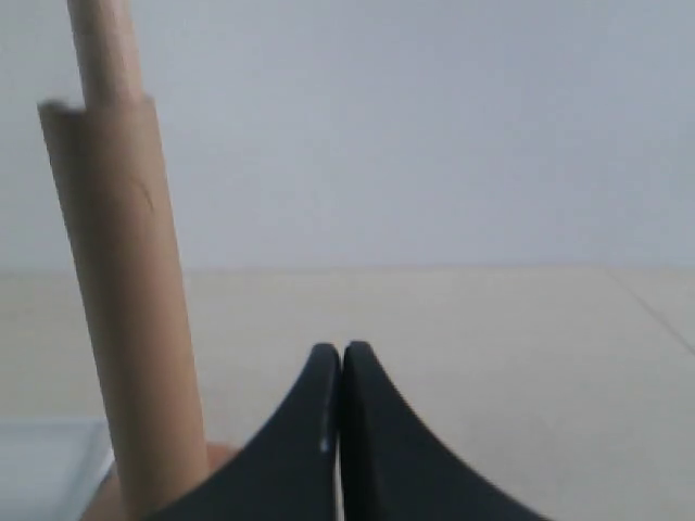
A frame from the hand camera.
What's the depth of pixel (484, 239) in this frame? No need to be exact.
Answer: about 67 cm
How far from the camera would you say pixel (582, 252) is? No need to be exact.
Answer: about 67 cm
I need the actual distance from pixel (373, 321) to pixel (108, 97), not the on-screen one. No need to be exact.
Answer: about 39 cm
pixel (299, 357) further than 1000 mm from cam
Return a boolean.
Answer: false
